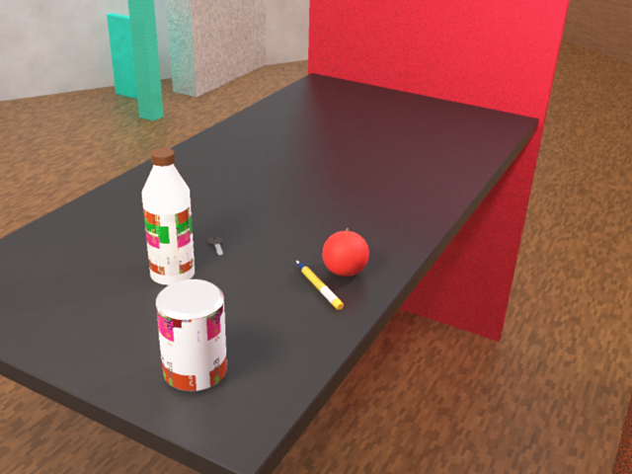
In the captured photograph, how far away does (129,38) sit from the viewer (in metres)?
3.293

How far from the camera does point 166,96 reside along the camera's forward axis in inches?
137.35

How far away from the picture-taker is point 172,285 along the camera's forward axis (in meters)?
0.812

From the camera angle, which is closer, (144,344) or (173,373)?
(173,373)

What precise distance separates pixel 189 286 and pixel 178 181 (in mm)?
194

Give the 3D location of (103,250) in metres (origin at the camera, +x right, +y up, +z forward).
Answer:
(-0.319, -0.020, 1.080)

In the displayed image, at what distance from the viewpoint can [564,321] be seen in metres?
2.015

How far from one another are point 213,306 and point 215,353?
0.198 ft

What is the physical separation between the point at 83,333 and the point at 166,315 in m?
0.195

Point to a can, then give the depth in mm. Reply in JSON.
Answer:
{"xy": [192, 334], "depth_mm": 778}

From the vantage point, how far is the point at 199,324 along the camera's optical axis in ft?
2.540

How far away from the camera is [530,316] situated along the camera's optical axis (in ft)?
6.663

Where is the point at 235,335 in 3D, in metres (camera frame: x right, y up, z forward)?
(-0.102, -0.125, 0.915)

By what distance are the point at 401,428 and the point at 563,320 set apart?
25.78 inches

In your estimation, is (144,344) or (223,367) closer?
(223,367)

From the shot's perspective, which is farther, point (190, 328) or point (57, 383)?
point (57, 383)

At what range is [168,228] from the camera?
0.961m

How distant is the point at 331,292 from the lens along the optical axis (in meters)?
0.983
